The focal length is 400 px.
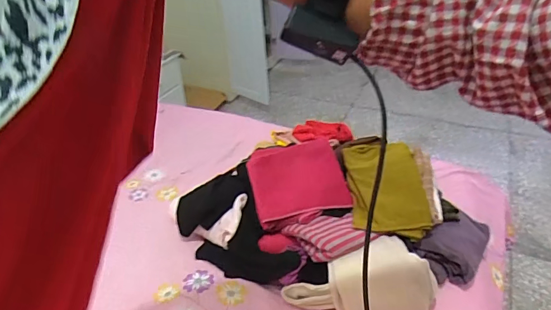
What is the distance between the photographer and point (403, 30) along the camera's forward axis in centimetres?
35.8

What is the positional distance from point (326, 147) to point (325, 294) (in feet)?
1.267

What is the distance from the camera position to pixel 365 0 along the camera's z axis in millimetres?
361

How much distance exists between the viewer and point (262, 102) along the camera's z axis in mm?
2573

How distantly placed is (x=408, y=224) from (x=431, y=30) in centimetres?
58.9

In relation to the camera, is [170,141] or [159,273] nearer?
[159,273]

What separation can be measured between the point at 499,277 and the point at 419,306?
1.106ft

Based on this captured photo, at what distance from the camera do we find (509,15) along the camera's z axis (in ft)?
1.015

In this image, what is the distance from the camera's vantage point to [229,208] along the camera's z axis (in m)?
1.000

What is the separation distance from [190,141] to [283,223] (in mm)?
558

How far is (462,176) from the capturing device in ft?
3.946

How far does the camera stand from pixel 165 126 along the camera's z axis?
4.556 feet

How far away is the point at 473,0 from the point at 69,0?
1.044 feet

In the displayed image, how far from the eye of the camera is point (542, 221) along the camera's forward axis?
5.659 ft

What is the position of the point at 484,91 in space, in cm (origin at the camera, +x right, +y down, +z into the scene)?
(18.5, -5.6, 35.2)

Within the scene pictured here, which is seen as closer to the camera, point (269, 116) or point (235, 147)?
point (235, 147)

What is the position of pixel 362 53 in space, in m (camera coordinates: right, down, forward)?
(0.085, -0.099, 0.389)

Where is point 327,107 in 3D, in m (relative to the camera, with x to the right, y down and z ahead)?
(0.342, -0.313, 2.620)

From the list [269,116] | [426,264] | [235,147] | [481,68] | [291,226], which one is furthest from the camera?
[269,116]

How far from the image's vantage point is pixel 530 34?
30.6cm

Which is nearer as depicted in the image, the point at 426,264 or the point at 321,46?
the point at 321,46

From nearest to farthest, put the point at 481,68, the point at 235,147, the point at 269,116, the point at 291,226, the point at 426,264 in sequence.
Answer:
the point at 481,68, the point at 426,264, the point at 291,226, the point at 235,147, the point at 269,116

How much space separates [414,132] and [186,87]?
1375 millimetres
